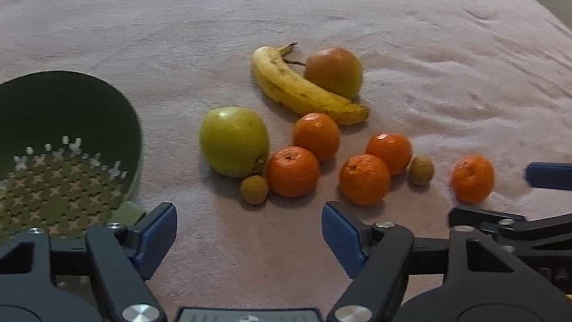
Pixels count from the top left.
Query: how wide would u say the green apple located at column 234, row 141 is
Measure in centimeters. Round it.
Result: That'd be about 6 centimeters.
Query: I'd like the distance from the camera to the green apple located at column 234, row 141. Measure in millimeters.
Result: I'd estimate 300 millimeters.
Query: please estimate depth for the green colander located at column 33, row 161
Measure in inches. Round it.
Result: Estimated at 12 inches.
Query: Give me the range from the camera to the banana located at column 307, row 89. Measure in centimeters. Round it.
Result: The banana located at column 307, row 89 sits about 36 centimeters away.
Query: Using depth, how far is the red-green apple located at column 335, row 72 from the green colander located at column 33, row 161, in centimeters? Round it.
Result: Close to 33 centimeters.
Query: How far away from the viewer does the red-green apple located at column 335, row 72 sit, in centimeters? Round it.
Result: 37 centimeters or so.
